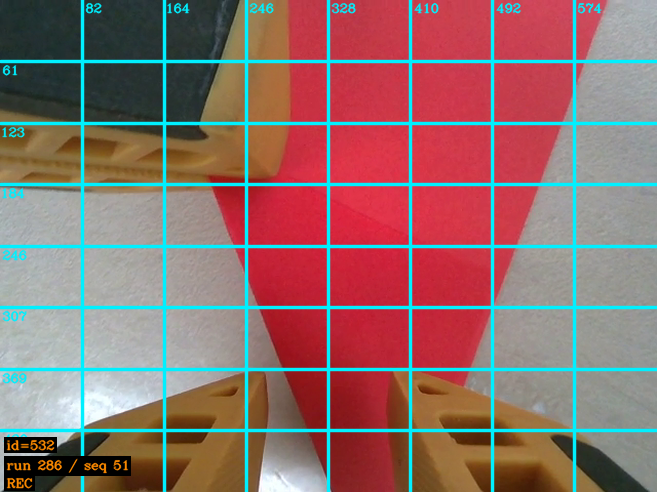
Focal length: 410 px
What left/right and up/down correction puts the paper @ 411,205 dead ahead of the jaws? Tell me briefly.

Move 0.024 m right and 0.028 m up to align with the paper @ 411,205.

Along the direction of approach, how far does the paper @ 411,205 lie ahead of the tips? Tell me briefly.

Around 0.046 m to go.

